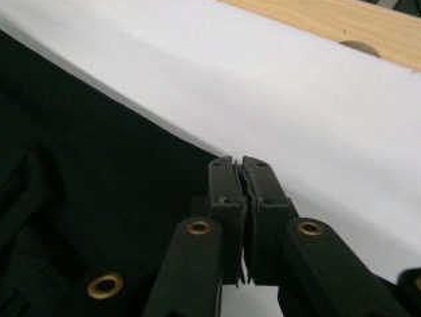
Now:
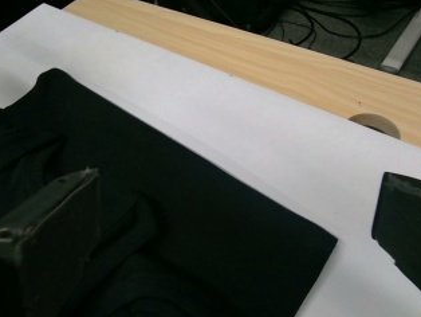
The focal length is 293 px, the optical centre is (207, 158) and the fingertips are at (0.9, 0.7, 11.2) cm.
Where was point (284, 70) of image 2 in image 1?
[272, 0]
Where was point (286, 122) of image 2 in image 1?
[273, 44]
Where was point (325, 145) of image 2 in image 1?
[311, 64]
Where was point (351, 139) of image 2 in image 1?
[337, 58]
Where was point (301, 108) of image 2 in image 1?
[288, 31]
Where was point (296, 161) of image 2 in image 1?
[284, 79]
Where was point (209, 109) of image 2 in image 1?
[197, 32]
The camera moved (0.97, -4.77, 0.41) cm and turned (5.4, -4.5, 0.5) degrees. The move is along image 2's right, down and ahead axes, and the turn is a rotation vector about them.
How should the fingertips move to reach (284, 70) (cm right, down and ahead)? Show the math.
Match in image 1: (272, 0)
Lens distortion: small
Without the rotation = (272, 0) rotated by (-5.4, 4.5, -0.5) degrees = (292, 31)
Parallax in y = 31 - 70 = -39 px
Pixels from centre = 31 - 158 = -127 px
Depth = (focal length * move down - pixels from centre * move ahead) / parallax = (293 * (-4.77) - (-127) * 0.41) / (-39) = (-1397.61 - (-52.07)) / (-39) = -1345.54 / (-39) = 34.5 cm
Right of the camera = (x - centre x) * depth / focal length = (284 - 207) * 34.5 / 293 = 9.1 cm
Down from the camera = (y - centre y) * depth / focal length = (70 - 158) * 34.5 / 293 = -10.4 cm
From the fingertips = (right, down, depth) - fingertips = (9.1, -10.4, 34.5) - (0.9, 0.7, 11.2) = (8.2, -11.1, 23.3) cm
If I closed now, would that point be between the fingertips? no
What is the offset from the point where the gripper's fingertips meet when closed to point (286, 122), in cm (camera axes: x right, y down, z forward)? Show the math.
Match in image 1: (273, 44)
Lens distortion: small
Without the rotation = (273, 44) rotated by (-5.4, 4.5, -0.5) degrees = (294, 72)
Parallax in y = 72 - 122 = -50 px
Pixels from centre = 72 - 158 = -86 px
Depth = (focal length * move down - pixels from centre * move ahead) / parallax = (293 * (-4.77) - (-86) * 0.41) / (-50) = (-1397.61 - (-35.26)) / (-50) = -1362.35 / (-50) = 27.2 cm
Right of the camera = (x - centre x) * depth / focal length = (286 - 207) * 27.2 / 293 = 7.3 cm
Down from the camera = (y - centre y) * depth / focal length = (122 - 158) * 27.2 / 293 = -3.3 cm
From the fingertips = (right, down, depth) - fingertips = (7.3, -3.3, 27.2) - (0.9, 0.7, 11.2) = (6.4, -4.0, 16.0) cm
If I closed now, would that point be between the fingertips? no
